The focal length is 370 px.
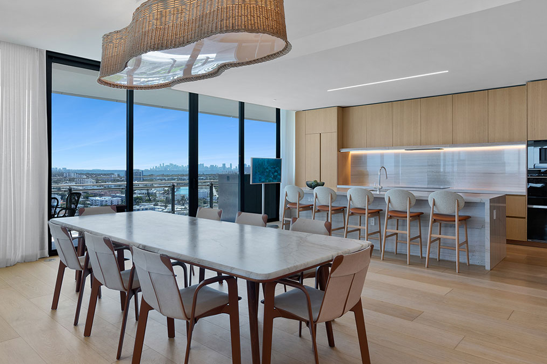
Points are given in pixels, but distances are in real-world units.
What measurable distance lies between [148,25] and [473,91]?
5.95 m

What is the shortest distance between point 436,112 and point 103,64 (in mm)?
5913

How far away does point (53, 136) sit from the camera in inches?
201

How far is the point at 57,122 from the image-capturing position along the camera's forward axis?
5164 millimetres

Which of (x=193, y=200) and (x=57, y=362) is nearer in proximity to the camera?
(x=57, y=362)

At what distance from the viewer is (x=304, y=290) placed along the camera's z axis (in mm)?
2015

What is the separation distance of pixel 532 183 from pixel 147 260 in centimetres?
610

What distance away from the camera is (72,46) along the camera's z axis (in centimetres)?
463

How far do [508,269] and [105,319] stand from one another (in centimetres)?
450

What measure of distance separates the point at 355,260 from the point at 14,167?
14.9 ft

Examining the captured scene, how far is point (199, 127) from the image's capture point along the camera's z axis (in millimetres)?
6839

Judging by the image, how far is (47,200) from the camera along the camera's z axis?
491cm

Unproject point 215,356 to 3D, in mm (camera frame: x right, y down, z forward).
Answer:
(-381, 1154, 2471)

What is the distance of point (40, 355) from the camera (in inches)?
96.0

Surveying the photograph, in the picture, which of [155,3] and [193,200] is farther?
[193,200]

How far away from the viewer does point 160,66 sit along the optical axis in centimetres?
299

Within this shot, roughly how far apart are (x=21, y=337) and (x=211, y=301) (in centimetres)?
158

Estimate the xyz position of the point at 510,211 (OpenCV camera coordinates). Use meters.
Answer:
(3.84, 0.47, 6.08)

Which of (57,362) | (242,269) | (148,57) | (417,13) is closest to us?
(242,269)

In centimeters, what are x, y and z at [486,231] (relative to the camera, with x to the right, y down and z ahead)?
(259, 61, 458)

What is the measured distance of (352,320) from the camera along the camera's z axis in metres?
3.07

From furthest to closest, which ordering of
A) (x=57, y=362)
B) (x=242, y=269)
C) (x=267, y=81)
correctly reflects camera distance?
(x=267, y=81)
(x=57, y=362)
(x=242, y=269)

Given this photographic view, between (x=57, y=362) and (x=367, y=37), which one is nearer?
(x=57, y=362)
